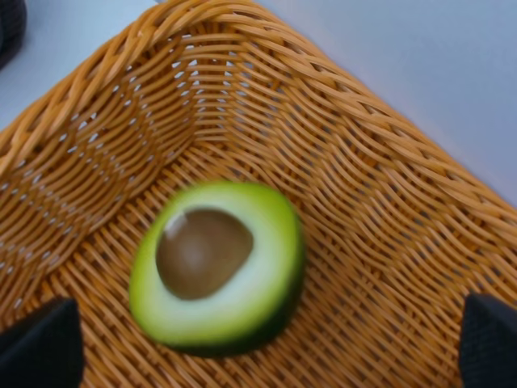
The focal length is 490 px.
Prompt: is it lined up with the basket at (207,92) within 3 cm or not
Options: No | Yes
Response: No

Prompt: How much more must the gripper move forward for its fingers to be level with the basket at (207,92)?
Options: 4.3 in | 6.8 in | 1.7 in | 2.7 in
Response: 4.3 in

